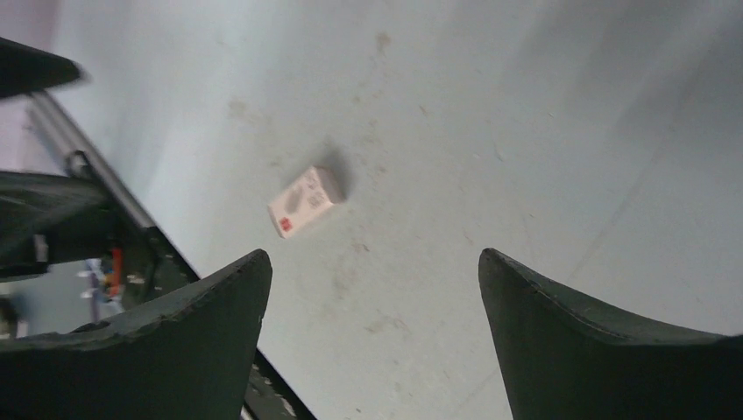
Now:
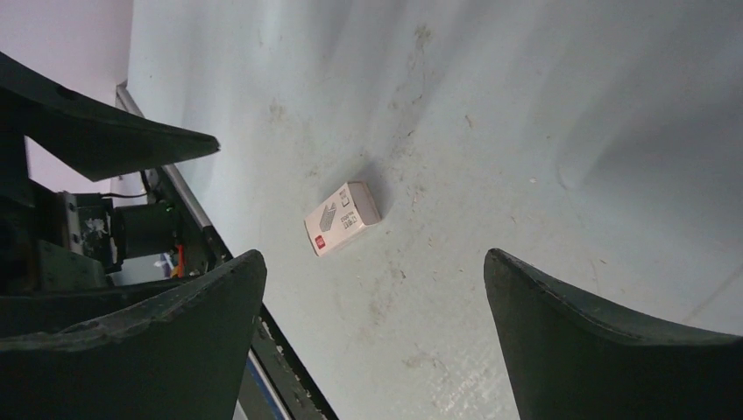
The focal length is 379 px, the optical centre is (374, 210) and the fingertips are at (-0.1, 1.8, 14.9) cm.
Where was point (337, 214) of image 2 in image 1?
[304, 196]
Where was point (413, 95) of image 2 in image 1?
[375, 90]
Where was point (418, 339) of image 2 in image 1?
[380, 304]
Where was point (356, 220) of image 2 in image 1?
[323, 200]
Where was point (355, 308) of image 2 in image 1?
[318, 286]
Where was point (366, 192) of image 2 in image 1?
[330, 176]
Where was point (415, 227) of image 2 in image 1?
[376, 204]
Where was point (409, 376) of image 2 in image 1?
[372, 341]
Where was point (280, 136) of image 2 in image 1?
[241, 131]
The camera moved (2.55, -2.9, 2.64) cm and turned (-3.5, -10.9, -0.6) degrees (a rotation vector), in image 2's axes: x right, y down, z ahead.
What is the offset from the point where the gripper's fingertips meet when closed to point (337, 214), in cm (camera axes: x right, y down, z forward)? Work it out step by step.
Match in image 1: (304, 196)
Lens distortion: small
Without the rotation = (304, 196) rotated by (3.5, 10.9, 0.6) degrees = (377, 173)
Disparity in y = 173 − 214 = -41 px
Pixels from centre = 173 − 210 = -37 px
Depth = (focal length × move down − pixels from centre × move ahead) / disparity = (379 × (-2.9) − (-37) × 2.64) / (-41) = (-1099.1 − (-97.68)) / (-41) = -1001.42 / (-41) = 24.4 cm
Right of the camera = (x − centre x) × depth / focal length = (337 − 374) × 24.4 / 379 = -2.4 cm
Down from the camera = (y − centre y) × depth / focal length = (214 − 210) × 24.4 / 379 = 0.3 cm
From the fingertips = (right, down, depth) − fingertips = (-2.4, 0.3, 24.4) − (-0.1, 1.8, 14.9) = (-2.3, -1.5, 9.5) cm
Is that point where the fingertips would close? no
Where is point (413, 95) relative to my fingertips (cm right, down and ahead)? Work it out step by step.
Match in image 1: (375, 90)
Lens distortion: small
Without the rotation = (375, 90) rotated by (3.5, 10.9, 0.6) degrees = (450, 62)
Disparity in x = 450 − 413 = 37 px
Pixels from centre = 450 − 374 = 76 px
Depth = (focal length × move right − pixels from centre × move ahead) / disparity = (379 × 2.55 − 76 × 2.64) / 37 = (966.45 − 200.64) / 37 = 765.81 / 37 = 20.7 cm
Right of the camera = (x − centre x) × depth / focal length = (413 − 374) × 20.7 / 379 = 2.1 cm
Down from the camera = (y − centre y) × depth / focal length = (95 − 210) × 20.7 / 379 = -6.3 cm
From the fingertips = (right, down, depth) − fingertips = (2.1, -6.3, 20.7) − (-0.1, 1.8, 14.9) = (2.2, -8.1, 5.8) cm
Is that point where the fingertips would close? no
